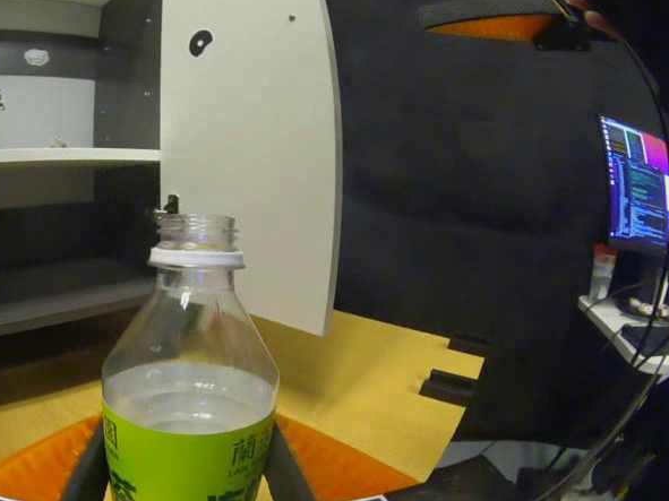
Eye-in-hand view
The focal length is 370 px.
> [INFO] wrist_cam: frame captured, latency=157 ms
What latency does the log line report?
The log line reports a latency of 157 ms.
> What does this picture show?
It shows a clear plastic bottle with a green label between gripper fingers, in front of a shelf unit with its white door open.
> How much greater is the camera distance to pixel column 41, row 400 than to pixel column 119, row 448? (Unit: m) Round it. Tell me briefly.
It's 0.22 m farther away.
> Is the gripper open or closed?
The gripper looks closed around the bottle.
> How far is it from the light wooden tabletop at column 370, row 383 over to the green label at column 189, row 447? (Unit: m) Round it. Tell me briefly.
It comes to 0.43 m.
> is the green label at column 189, row 447 more distant from the lens than the light wooden tabletop at column 370, row 383
No
> Work out how far pixel column 248, row 239 is from the camera's viewpoint. (Unit: m) Round it. Tell me briefly.
That's 0.33 m.
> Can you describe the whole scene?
An uncapped clear plastic bottle with a bright green label is in the foreground, with orange and black gripper parts around its lower part. Behind it are a light wooden surface, grey and white shelving with an open white door, and a dark wall. On the right, a lit monitor shows lines of text.
